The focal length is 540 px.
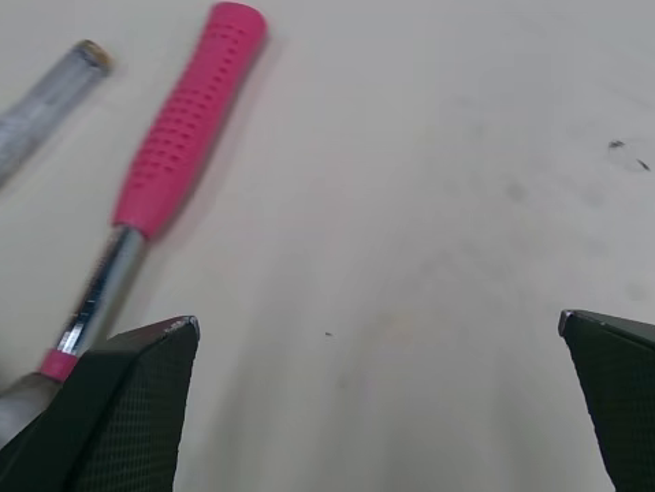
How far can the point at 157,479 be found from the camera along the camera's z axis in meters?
0.077

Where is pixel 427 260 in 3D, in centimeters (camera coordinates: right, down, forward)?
(3.2, 0.5, 17.4)

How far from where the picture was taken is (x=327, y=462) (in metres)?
0.144

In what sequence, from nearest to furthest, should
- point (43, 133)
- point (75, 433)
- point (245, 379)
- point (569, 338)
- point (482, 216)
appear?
point (75, 433) → point (569, 338) → point (245, 379) → point (482, 216) → point (43, 133)

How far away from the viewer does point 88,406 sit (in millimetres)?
63

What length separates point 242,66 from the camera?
0.206m

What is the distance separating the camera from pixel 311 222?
18.4 cm

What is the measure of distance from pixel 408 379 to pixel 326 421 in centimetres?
2.7

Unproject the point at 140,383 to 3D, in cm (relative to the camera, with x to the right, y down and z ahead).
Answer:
(-2.5, 1.8, 7.1)

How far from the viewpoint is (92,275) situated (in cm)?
16.5

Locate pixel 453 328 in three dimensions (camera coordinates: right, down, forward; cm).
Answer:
(3.8, 2.5, 16.1)

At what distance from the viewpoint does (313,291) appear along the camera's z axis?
0.171 m

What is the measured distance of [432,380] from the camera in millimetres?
154

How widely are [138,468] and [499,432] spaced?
10.3 cm

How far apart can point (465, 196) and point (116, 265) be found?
11.6 cm

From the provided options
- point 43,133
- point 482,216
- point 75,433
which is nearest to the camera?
point 75,433

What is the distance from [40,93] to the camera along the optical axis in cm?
21.0

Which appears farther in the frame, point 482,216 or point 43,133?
point 43,133

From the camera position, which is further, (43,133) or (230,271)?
(43,133)

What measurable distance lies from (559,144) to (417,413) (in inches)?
4.35

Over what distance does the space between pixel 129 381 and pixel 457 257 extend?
0.126 meters

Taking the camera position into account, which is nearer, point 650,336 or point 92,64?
point 650,336

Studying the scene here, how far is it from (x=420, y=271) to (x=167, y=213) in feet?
0.278
